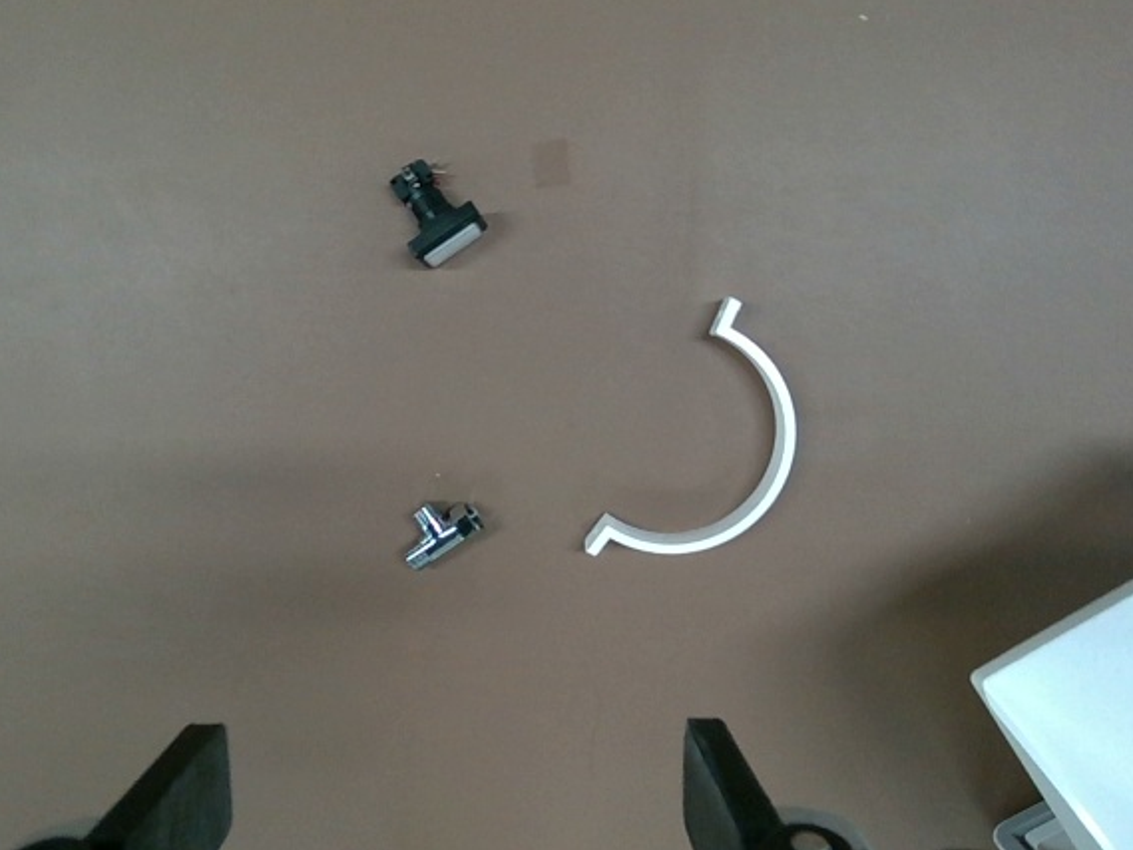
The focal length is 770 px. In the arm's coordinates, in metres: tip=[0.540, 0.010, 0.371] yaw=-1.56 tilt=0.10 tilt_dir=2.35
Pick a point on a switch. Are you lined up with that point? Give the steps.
Switch: pixel (439, 223)
Spot straight below the gripper: (535, 449)
Gap right in the image ≈ -0.058 m
Gap up in the image ≈ 0.150 m
Image right, in the arm's axes = (cos(yaw), sin(yaw)) = (cos(-1.56), sin(-1.56)) = (0.011, -1.000)
Image up, in the arm's axes = (-sin(yaw), cos(yaw)) = (1.000, 0.011)
Move = gap right · image right + gap up · image up = -0.058 · (0.011, -1.000) + 0.150 · (1.000, 0.011) = (0.149, 0.060) m
Goal = tip + move = (0.540, 0.010) + (0.149, 0.060) = (0.689, 0.070) m
Length of the move = √(0.149² + 0.060²) = 0.161 m
Lined up (within 0.02 m)? 0.161 ≥ 0.02, so no
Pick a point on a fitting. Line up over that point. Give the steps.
Fitting: pixel (443, 534)
Spot straight below the gripper: (535, 449)
Gap right in the image ≈ -0.064 m
Gap up in the image ≈ -0.056 m
Image right, in the arm's axes = (cos(yaw), sin(yaw)) = (cos(-1.56), sin(-1.56)) = (0.011, -1.000)
Image up, in the arm's axes = (-sin(yaw), cos(yaw)) = (1.000, 0.011)
Move = gap right · image right + gap up · image up = -0.064 · (0.011, -1.000) + (-0.056) · (1.000, 0.011) = (-0.057, 0.063) m
Goal = tip + move = (0.540, 0.010) + (-0.057, 0.063) = (0.483, 0.073) m
Length of the move = √((-0.057)² + 0.063²) = 0.085 m
Already lined up (within 0.02 m)? 0.085 ≥ 0.02, so no
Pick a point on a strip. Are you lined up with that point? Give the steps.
Strip: pixel (783, 436)
Spot straight below the gripper: (535, 449)
Gap right in the image ≈ 0.164 m
Gap up in the image ≈ 0.009 m
Image right, in the arm's axes = (cos(yaw), sin(yaw)) = (cos(-1.56), sin(-1.56)) = (0.011, -1.000)
Image up, in the arm's axes = (-sin(yaw), cos(yaw)) = (1.000, 0.011)
Move = gap right · image right + gap up · image up = 0.164 · (0.011, -1.000) + 0.009 · (1.000, 0.011) = (0.011, -0.164) m
Goal = tip + move = (0.540, 0.010) + (0.011, -0.164) = (0.551, -0.154) m
Length of the move = √(0.011² + (-0.164)²) = 0.164 m
Lined up (within 0.02 m)? 0.164 ≥ 0.02, so no
